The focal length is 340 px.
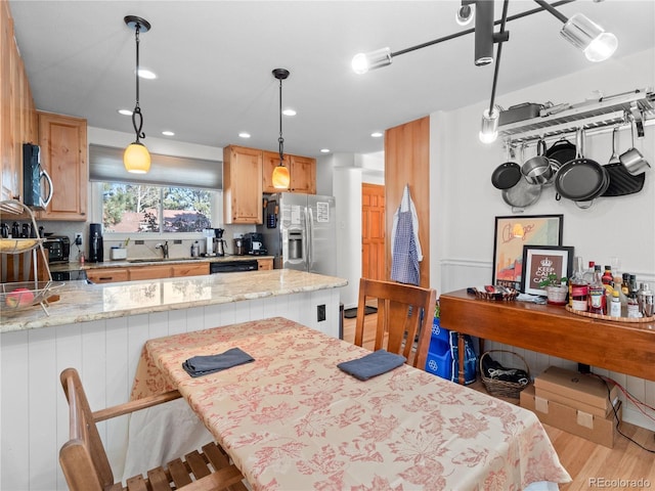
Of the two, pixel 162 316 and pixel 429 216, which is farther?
pixel 429 216

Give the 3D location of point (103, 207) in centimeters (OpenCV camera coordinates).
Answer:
(-262, -45, 399)

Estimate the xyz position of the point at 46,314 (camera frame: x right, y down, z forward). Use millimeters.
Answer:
(-1073, 264, 1302)

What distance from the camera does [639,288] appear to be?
205 cm

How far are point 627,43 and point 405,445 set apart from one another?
9.00 ft

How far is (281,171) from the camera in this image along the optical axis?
2465 mm

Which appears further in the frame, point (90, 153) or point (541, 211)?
point (90, 153)

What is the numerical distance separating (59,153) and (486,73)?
12.9ft

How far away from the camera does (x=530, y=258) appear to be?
265cm

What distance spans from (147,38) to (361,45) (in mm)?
1308

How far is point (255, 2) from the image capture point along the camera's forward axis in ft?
5.76

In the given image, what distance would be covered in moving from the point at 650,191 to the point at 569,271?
0.68 meters

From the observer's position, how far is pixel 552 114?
2.27 meters

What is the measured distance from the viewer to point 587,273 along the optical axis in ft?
7.45

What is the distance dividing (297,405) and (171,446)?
79cm

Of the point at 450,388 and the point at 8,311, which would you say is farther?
the point at 8,311

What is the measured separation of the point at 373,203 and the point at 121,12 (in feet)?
15.1

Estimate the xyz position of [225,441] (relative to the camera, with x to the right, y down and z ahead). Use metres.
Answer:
(-0.24, 0.46, 0.81)

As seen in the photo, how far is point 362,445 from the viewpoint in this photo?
0.79 m

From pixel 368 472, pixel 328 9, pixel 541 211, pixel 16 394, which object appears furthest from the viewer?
pixel 541 211

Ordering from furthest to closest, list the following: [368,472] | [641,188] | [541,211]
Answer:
1. [541,211]
2. [641,188]
3. [368,472]

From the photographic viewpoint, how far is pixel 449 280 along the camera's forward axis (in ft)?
10.9

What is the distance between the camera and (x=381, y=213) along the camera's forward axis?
6.14 m
